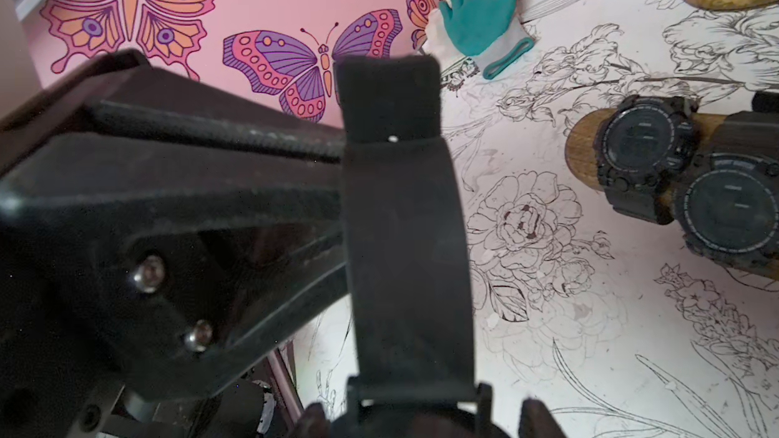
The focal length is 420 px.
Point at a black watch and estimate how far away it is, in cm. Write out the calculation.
Pixel: (740, 201)
Edges: (730, 115), (751, 266)
Span in the image = √((751 − 730)² + (266 − 115)²) = 152 px
Physical span ≈ 6.8 cm
Distance = focal length × physical span ÷ span in the image = 420 × 6.8 ÷ 152 = 18.8 cm
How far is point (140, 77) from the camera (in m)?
0.100
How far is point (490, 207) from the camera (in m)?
0.409
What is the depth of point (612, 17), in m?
0.447
